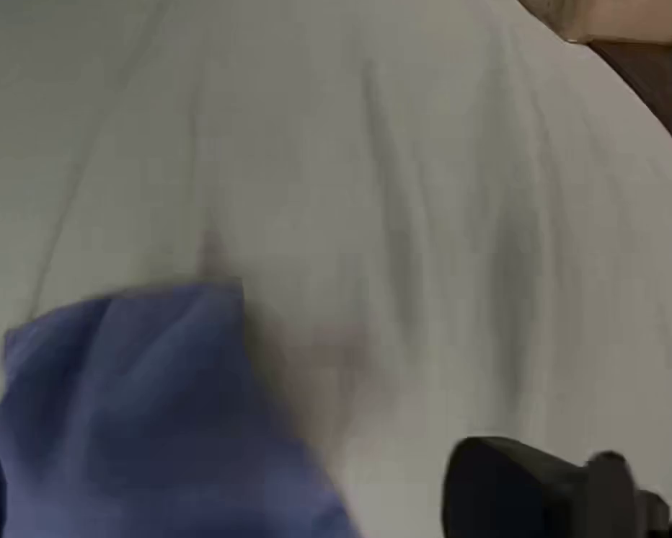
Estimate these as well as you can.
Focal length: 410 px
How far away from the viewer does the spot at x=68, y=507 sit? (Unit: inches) Approximately 5.3 in.
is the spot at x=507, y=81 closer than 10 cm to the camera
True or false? False.
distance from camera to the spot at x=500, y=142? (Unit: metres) Approximately 0.232 m.
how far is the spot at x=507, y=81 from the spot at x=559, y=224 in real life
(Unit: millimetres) Approximately 116 mm.
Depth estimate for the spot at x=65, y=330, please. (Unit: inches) Approximately 6.8 in.
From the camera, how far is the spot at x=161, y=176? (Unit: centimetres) Approximately 22.0 cm.
